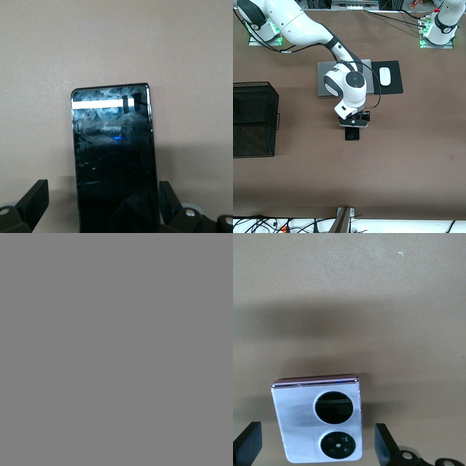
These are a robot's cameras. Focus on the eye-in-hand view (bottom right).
Operator: whats the distance to the lilac-white phone at 317,420 from the gripper fingers
Robot: 0.7 centimeters
